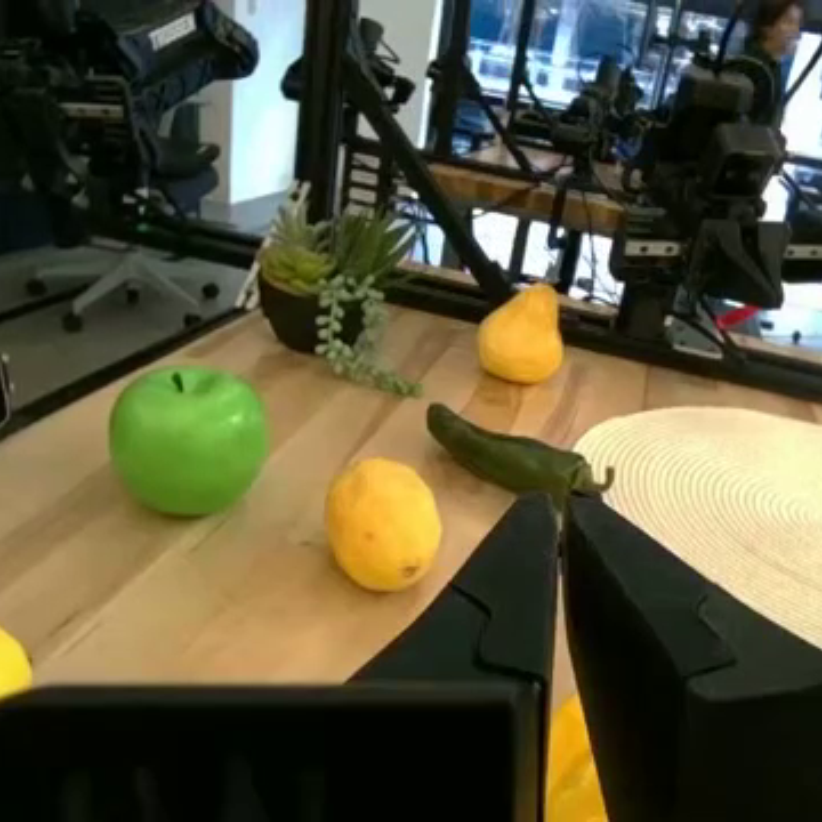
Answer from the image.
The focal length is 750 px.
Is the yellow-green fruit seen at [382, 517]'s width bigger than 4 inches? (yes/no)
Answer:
no
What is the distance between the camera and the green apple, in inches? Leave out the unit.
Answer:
14.6
